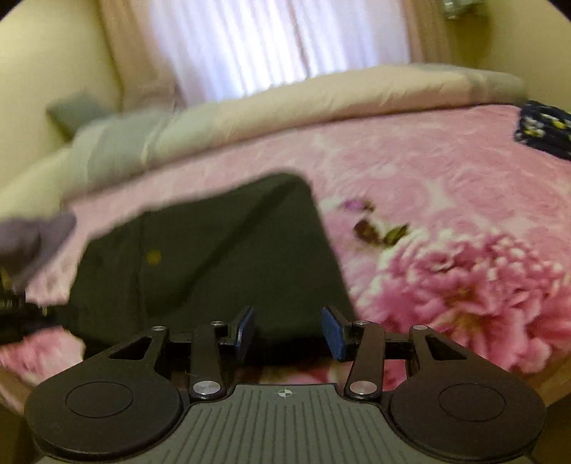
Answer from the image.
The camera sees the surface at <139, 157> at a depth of 71.7 cm.
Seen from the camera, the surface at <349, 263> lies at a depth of 22.0 cm.
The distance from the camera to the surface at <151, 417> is 4.2 cm.
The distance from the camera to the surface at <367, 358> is 6.8 cm.
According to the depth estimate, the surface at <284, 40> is 135.3 cm from the camera.
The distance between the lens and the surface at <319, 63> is 143.9 cm.
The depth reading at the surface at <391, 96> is 59.9 cm.
